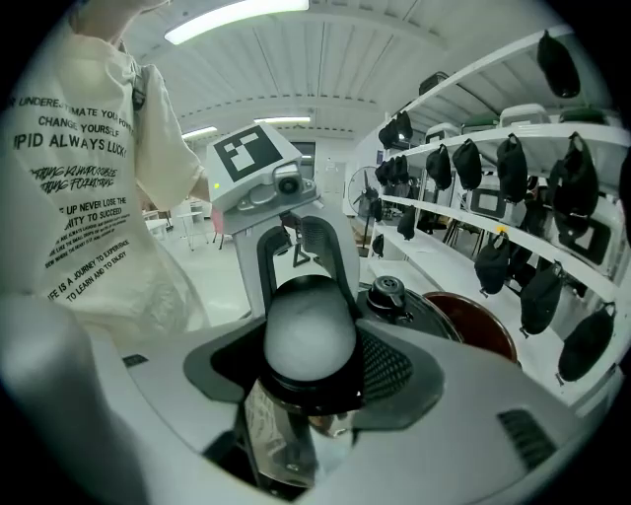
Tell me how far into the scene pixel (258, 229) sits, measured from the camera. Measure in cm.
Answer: 14 cm.
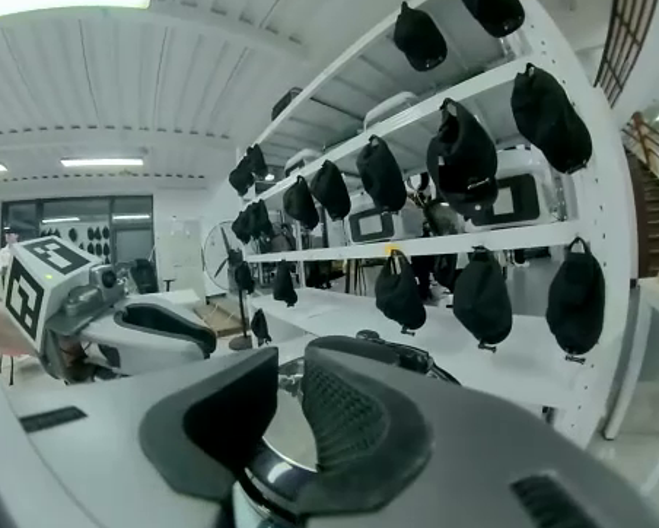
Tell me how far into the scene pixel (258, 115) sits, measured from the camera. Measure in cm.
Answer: 247 cm.
